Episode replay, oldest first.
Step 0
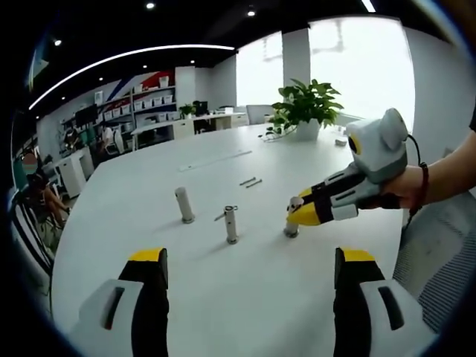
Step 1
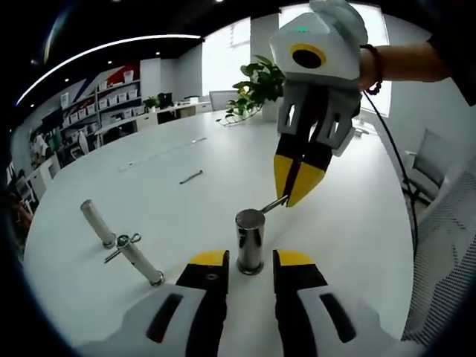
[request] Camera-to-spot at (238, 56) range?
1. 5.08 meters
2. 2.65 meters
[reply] 2.
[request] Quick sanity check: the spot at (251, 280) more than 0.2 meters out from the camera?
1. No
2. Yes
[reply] 1.
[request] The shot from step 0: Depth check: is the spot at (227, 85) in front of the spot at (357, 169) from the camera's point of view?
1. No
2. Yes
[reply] 1.
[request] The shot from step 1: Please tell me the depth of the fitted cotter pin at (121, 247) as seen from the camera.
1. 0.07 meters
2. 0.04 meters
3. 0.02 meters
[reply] 1.
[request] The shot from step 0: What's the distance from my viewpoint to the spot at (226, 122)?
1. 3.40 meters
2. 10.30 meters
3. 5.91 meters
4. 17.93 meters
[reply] 1.
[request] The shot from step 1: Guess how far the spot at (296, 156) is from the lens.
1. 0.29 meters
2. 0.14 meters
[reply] 2.
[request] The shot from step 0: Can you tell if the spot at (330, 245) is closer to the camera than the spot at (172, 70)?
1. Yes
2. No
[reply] 1.
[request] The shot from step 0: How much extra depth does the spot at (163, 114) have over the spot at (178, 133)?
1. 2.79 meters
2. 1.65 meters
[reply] 2.
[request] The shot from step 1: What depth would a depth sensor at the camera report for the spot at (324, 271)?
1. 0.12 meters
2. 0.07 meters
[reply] 1.
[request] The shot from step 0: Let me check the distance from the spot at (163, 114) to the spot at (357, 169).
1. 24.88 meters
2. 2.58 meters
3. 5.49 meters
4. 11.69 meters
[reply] 3.
